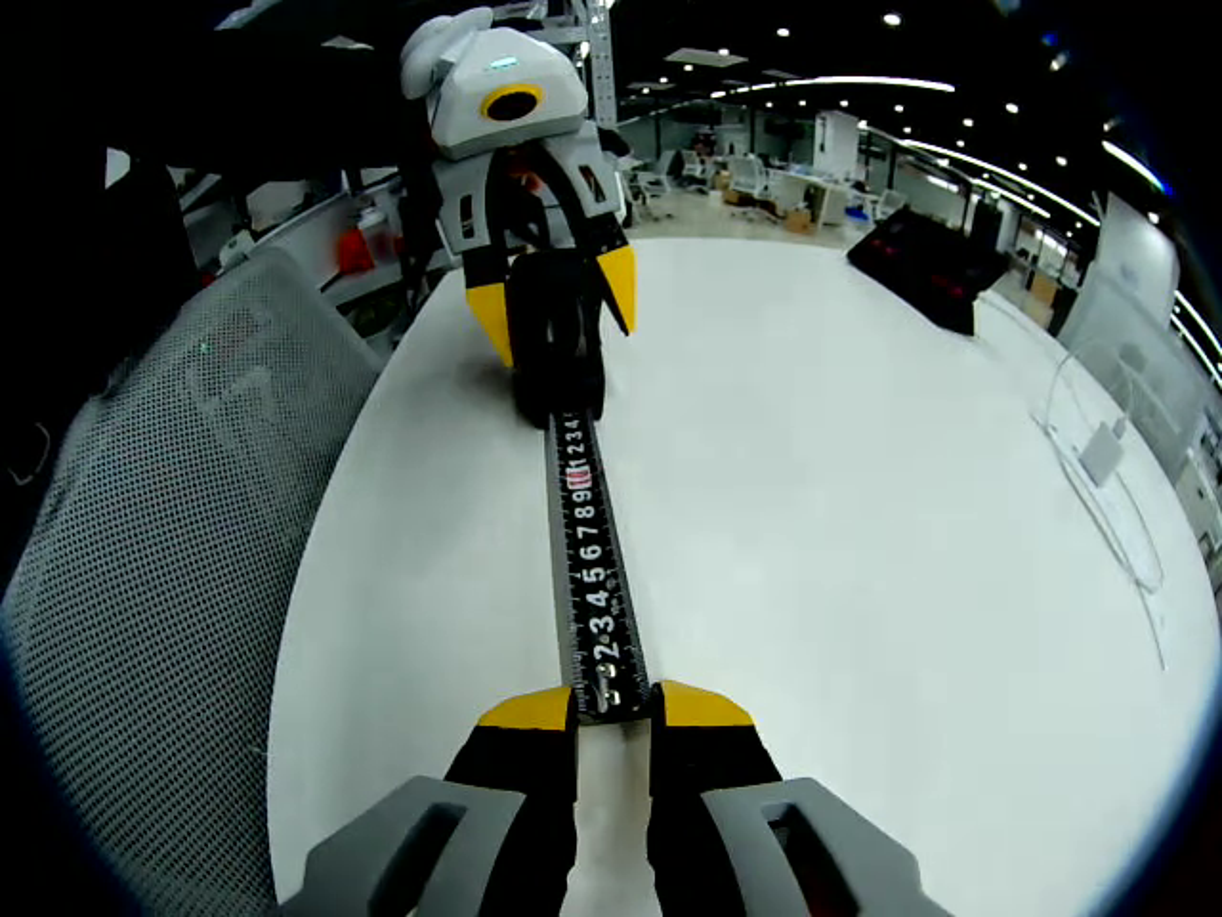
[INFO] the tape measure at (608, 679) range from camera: 0.12 meters.
